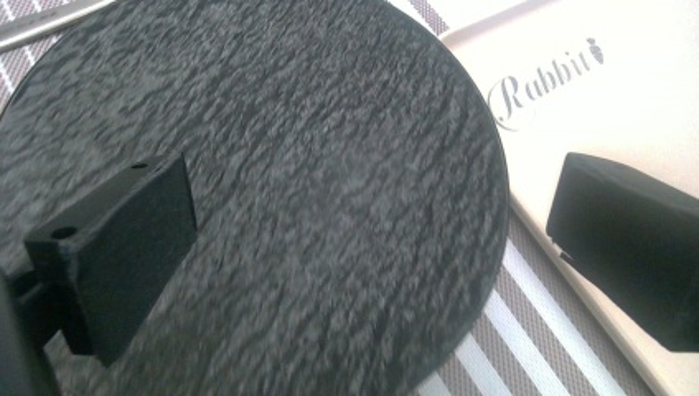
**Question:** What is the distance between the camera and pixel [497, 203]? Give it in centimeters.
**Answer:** 15.6 cm

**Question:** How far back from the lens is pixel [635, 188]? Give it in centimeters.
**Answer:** 6.9 cm

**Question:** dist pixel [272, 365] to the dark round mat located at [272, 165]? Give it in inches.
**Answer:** 3.1 in

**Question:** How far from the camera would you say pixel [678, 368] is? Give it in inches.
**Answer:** 6.4 in

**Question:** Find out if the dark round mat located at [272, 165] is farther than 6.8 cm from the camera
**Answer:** Yes

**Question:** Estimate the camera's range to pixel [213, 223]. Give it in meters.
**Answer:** 0.143 m

